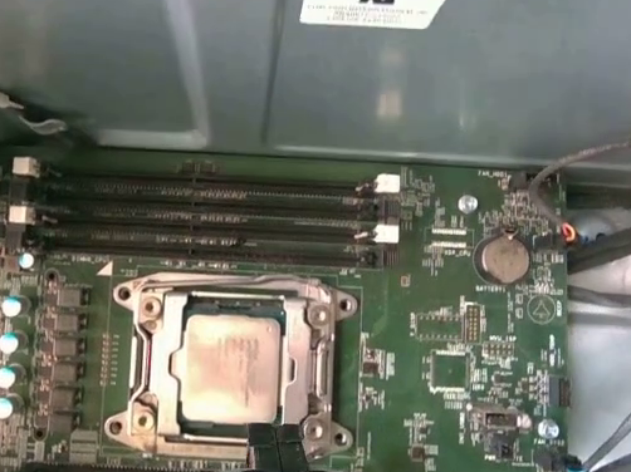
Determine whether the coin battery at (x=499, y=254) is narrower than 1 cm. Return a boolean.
false
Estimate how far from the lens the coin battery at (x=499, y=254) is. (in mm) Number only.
208
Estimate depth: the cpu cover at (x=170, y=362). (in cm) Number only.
20.4
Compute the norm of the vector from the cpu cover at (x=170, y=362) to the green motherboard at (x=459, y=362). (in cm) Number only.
12.2
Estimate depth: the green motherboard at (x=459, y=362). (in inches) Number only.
8.3
